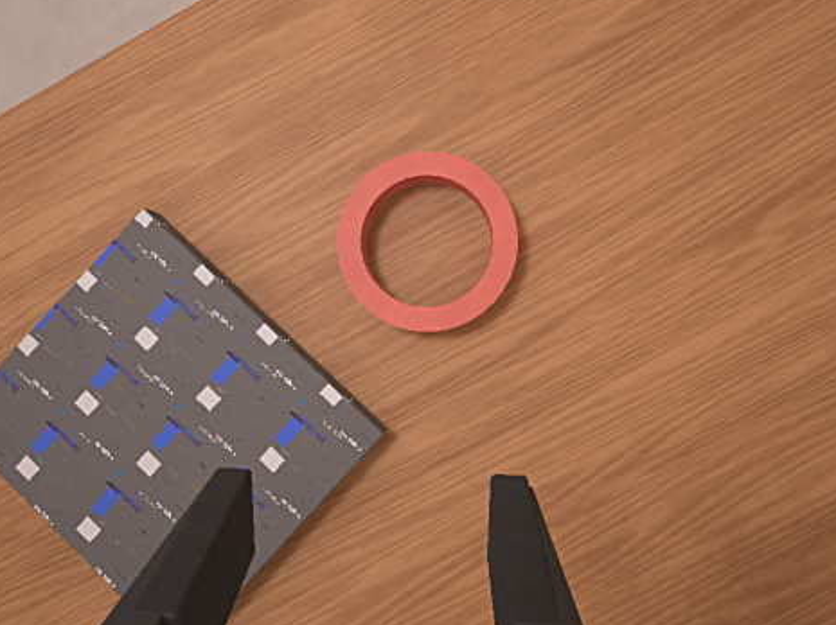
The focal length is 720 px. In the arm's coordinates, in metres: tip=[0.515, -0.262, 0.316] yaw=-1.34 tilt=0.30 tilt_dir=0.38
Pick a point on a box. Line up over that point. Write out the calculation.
Box: at (162, 406)
Going straight down, the gripper lands at: (437, 378)
Error right in the picture: about -0.157 m
Error up in the picture: about -0.018 m
Picture right, in the arm's axes = (cos(yaw), sin(yaw)) = (cos(-1.34), sin(-1.34)) = (0.229, -0.973)
Picture up, in the arm's axes = (-sin(yaw), cos(yaw)) = (0.973, 0.229)
Move = error right * picture right + error up * picture up = -0.157 * (0.229, -0.973) + (-0.018) * (0.973, 0.229) = (-0.053, 0.149) m
New position = tip + move = (0.515, -0.262) + (-0.053, 0.149) = (0.462, -0.113) m
Length of the move = sqrt((-0.053)^2 + 0.149^2) = 0.158 m
Lined up to begin with (within 0.02 m)? 0.158 >= 0.02, so no
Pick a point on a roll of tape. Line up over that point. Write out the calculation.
Roll of tape: at (400, 180)
Going straight down, the gripper lands at: (437, 378)
Error right in the picture: about -0.022 m
Error up in the picture: about 0.115 m
Picture right, in the arm's axes = (cos(yaw), sin(yaw)) = (cos(-1.34), sin(-1.34)) = (0.229, -0.973)
Picture up, in the arm's axes = (-sin(yaw), cos(yaw)) = (0.973, 0.229)
Move = error right * picture right + error up * picture up = -0.022 * (0.229, -0.973) + 0.115 * (0.973, 0.229) = (0.107, 0.048) m
New position = tip + move = (0.515, -0.262) + (0.107, 0.048) = (0.622, -0.214) m
Length of the move = sqrt(0.107^2 + 0.048^2) = 0.117 m
Lined up to begin with (within 0.02 m)? 0.117 >= 0.02, so no
